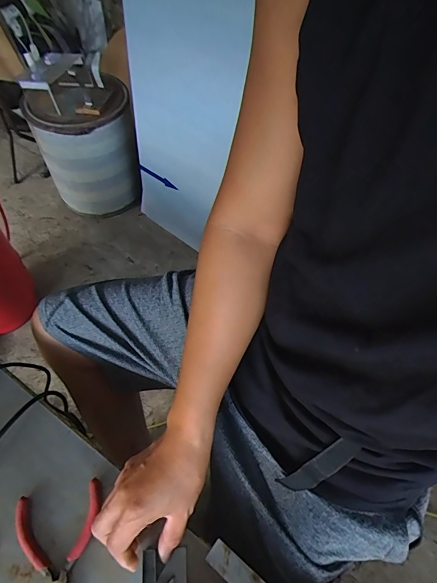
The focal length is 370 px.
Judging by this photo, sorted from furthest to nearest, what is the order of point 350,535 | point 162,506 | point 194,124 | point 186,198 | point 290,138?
point 186,198 → point 194,124 → point 350,535 → point 162,506 → point 290,138

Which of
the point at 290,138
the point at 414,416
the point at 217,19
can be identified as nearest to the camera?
the point at 414,416

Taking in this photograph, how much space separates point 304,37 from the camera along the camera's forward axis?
22.7 cm

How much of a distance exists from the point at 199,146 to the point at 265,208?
130.4 centimetres

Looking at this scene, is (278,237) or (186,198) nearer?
(278,237)

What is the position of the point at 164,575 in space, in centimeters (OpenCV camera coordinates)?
(-5.9, 31.0, 40.2)

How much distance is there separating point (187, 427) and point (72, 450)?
0.185m

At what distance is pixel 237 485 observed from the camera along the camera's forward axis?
1.569ft

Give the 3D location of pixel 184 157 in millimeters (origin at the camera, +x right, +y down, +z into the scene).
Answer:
(-143, -558, 1535)

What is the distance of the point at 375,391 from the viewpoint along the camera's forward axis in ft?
0.947

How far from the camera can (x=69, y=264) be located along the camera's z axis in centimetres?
159.6

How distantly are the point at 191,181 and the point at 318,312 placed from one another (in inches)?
53.84

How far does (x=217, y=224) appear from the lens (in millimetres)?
385

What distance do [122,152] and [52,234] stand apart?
49.5 cm

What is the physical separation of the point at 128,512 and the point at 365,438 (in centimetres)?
24.6

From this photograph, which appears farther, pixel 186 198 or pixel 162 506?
pixel 186 198

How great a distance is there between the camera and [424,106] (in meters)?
0.192

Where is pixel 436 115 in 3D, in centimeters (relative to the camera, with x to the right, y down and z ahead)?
(11.1, -9.0, 18.8)

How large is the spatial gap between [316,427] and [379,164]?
283 millimetres

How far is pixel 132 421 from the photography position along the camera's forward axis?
672mm

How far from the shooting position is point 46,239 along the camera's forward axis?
1659 mm

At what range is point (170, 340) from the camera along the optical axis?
1.772 feet

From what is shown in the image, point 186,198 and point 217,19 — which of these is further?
point 186,198
